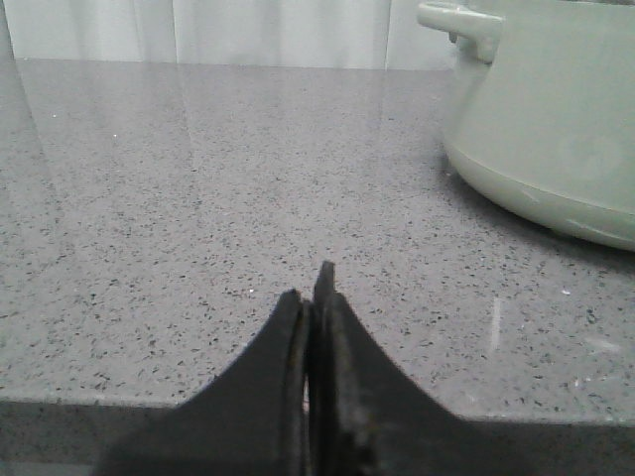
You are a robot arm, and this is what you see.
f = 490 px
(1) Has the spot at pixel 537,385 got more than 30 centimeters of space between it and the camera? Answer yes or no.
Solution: No
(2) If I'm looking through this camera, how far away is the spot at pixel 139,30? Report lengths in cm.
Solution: ~74.6 centimeters
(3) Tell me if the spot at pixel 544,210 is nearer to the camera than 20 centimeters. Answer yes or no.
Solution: No
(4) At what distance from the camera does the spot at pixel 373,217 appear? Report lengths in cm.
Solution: ~32.0 centimeters
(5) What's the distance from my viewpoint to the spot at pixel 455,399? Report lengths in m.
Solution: ~0.188 meters
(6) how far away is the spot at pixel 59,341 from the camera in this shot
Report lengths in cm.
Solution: ~21.4 centimeters
